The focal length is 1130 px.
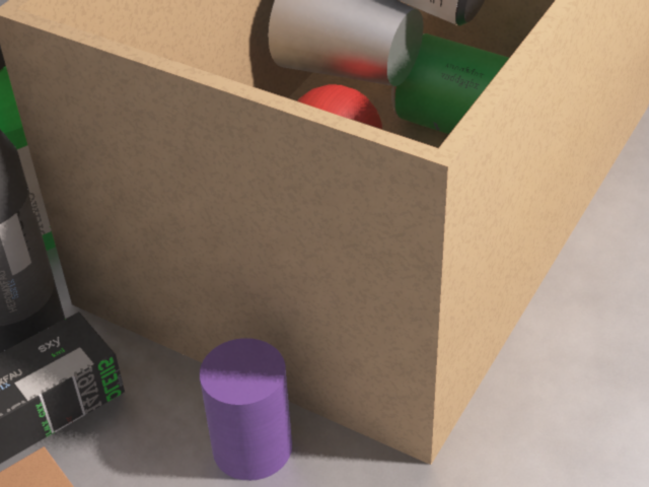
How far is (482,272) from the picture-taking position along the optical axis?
0.594 metres

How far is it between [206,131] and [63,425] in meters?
0.216

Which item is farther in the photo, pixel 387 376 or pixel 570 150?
pixel 570 150

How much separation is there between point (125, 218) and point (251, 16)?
0.222 metres

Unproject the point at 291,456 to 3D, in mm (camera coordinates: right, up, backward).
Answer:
(-19, -121, -645)

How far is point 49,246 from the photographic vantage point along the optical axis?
0.772m

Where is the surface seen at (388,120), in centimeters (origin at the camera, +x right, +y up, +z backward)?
(4.9, 9.4, -86.2)

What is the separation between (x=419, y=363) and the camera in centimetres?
58.3

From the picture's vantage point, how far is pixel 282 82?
0.869m

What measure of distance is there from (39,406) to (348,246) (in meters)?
0.214

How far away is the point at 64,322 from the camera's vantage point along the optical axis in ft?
2.217

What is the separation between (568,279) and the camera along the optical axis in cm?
73.8

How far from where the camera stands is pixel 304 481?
63.2 cm

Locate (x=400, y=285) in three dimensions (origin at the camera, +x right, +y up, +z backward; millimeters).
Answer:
(37, -21, -551)

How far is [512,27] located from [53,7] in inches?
15.73

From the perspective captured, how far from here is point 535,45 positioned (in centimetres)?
54.9

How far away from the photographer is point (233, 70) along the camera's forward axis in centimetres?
79.9

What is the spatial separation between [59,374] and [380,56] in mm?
301

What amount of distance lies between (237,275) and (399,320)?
100 millimetres
